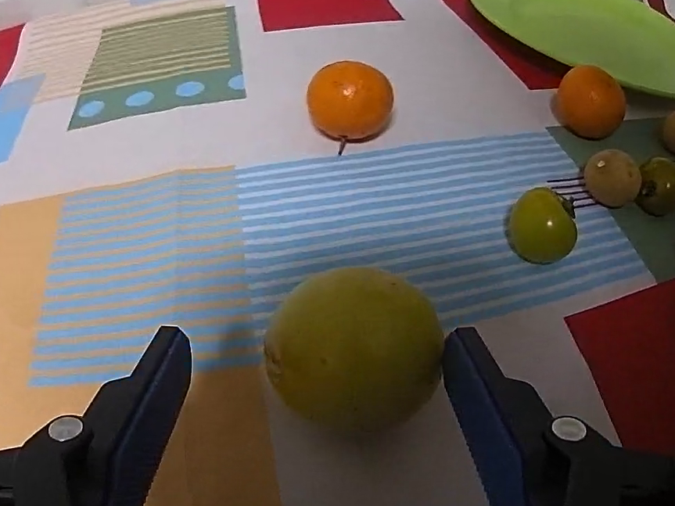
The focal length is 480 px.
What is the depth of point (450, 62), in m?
0.291
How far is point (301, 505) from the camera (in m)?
0.121
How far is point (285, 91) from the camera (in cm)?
26.6
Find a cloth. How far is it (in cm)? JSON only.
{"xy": [133, 242], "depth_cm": 19.1}
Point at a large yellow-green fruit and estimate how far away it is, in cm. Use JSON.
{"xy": [353, 344], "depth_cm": 10.6}
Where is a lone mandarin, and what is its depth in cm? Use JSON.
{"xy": [350, 98], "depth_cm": 21.0}
